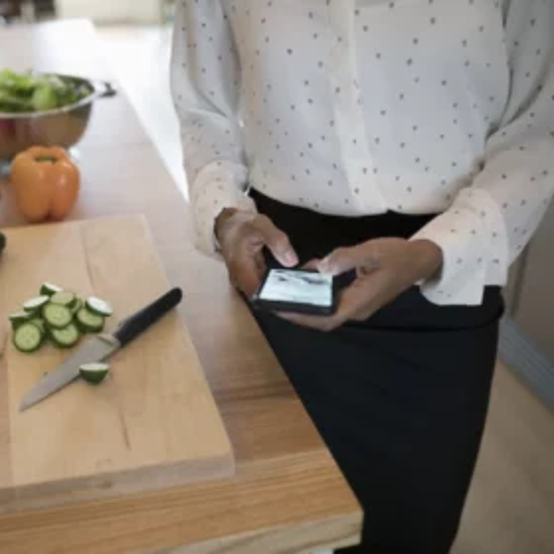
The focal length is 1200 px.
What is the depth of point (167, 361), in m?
1.379
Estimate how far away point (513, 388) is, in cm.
262.6
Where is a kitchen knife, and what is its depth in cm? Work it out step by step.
Pixel: (99, 349)
Edge pixels: (18, 406), (181, 291)
Apparent size = sqrt((181 - 18)**2 + (406 - 291)**2) = 199 px
Physical size ~ 22.8 cm
Distance from the camera = focal length * physical size / apparent size = 1200 * 22.8 / 199 = 137.5 cm
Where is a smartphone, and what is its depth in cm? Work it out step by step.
Pixel: (295, 291)
Edge pixels: (258, 291), (333, 293)
Apparent size = sqrt((333 - 258)**2 + (293 - 291)**2) = 75 px
Physical size ~ 8.2 cm
Distance from the camera = focal length * physical size / apparent size = 1200 * 8.2 / 75 = 131.2 cm
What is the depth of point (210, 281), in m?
1.601
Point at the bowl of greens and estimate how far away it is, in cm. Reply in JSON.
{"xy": [24, 109], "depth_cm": 195.6}
